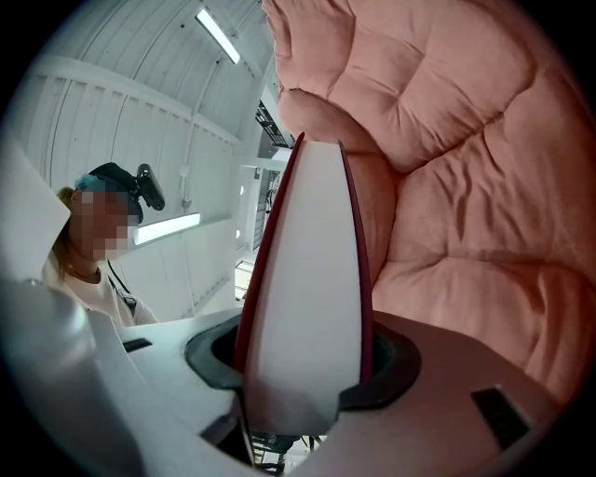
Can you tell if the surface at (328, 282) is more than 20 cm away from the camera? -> No
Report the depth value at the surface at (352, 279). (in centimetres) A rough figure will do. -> 7 cm
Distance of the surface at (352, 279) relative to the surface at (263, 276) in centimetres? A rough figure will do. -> 5 cm
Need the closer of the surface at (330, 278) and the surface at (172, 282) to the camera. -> The surface at (330, 278)
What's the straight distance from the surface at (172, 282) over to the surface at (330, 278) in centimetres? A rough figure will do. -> 308 cm
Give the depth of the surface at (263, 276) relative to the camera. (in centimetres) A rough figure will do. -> 7 cm
